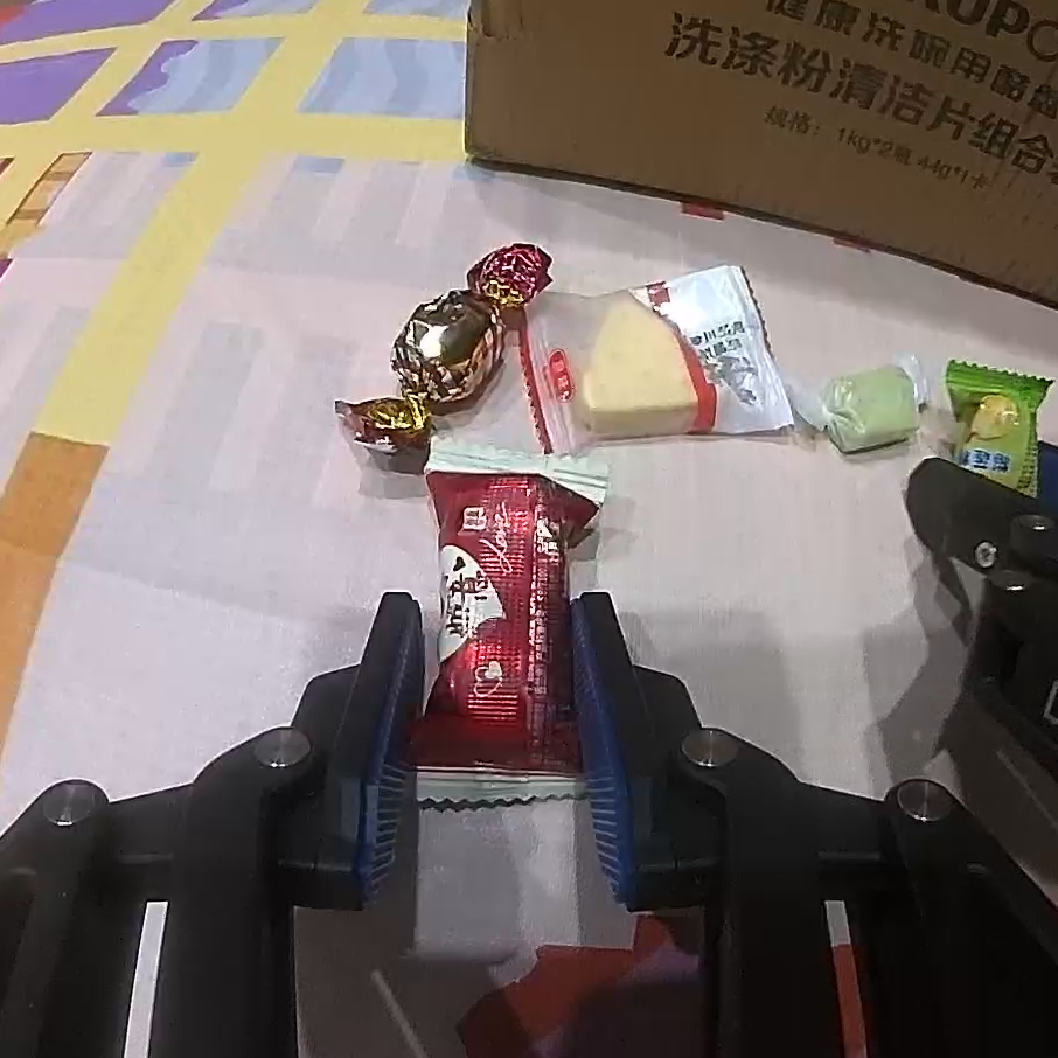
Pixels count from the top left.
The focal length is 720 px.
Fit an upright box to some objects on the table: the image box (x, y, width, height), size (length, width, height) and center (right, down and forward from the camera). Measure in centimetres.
1. gold wrapped candy: [336, 243, 215, 210], [6.0, 1.9, 1.9], [-1.5, -3.8, 15.0] cm

